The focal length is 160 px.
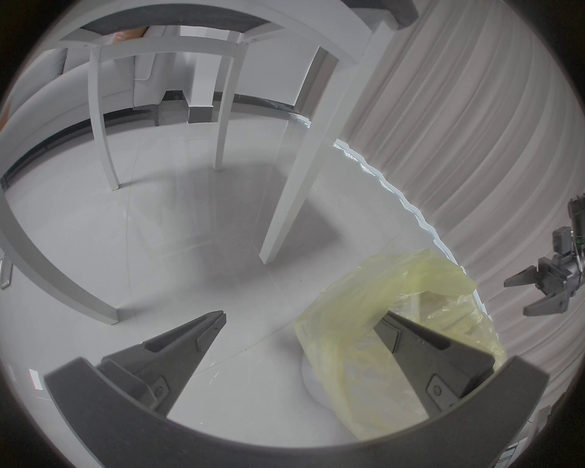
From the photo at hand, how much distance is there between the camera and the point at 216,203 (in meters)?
0.400

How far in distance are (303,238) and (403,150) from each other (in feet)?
3.846

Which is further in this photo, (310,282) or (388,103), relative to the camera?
(388,103)

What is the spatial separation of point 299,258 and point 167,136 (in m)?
0.781

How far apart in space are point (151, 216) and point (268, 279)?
1.072 ft

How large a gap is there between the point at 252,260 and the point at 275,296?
94mm

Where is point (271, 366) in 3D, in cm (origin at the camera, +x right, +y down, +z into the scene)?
(-3.9, 22.8, 22.3)

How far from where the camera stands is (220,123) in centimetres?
36.4

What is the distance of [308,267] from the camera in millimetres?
383

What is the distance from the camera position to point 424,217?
964 millimetres

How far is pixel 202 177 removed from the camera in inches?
17.47

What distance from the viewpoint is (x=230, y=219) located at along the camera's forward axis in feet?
1.266

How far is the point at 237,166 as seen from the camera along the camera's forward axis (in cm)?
54.3

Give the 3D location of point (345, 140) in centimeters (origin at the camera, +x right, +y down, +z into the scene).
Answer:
(48.8, -89.1, 130.3)

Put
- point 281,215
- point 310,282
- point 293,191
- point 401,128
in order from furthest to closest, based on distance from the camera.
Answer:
point 401,128 > point 310,282 > point 281,215 > point 293,191

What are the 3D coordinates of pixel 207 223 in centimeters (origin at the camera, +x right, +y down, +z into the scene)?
(-20.9, -2.9, 35.4)

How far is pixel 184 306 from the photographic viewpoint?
0.231 metres

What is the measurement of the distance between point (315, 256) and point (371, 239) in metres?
0.284

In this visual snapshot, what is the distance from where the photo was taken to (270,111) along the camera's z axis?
4.397 ft

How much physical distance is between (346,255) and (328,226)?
0.113 m

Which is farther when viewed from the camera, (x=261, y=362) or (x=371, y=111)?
(x=371, y=111)

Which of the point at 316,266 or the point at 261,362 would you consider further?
the point at 316,266

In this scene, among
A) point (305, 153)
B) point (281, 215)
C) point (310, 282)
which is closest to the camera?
point (305, 153)
